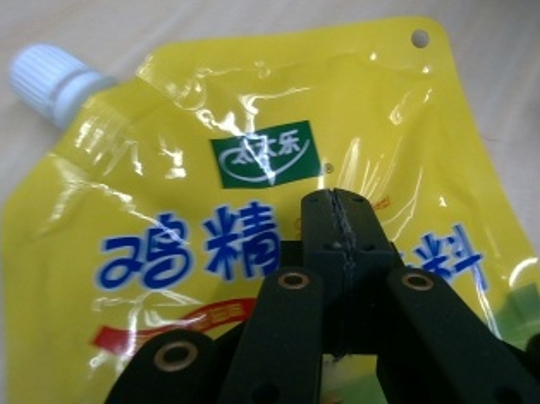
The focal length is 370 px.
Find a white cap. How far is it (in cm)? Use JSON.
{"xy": [45, 76], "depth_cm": 10.7}
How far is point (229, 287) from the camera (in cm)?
8.9
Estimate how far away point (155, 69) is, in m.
0.103
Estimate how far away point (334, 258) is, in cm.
7.6
